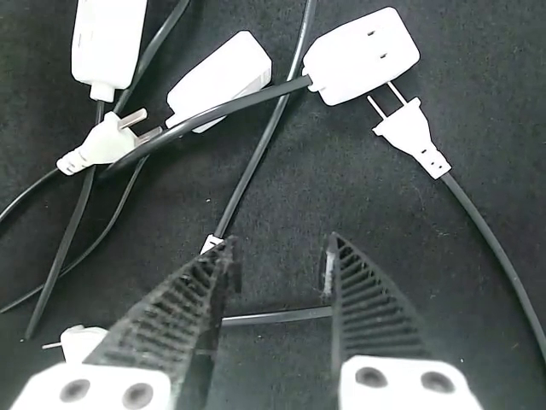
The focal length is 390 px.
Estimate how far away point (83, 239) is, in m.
0.199
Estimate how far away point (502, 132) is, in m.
0.196
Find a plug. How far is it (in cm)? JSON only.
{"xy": [111, 140], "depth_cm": 18.1}
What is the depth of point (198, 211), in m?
0.199
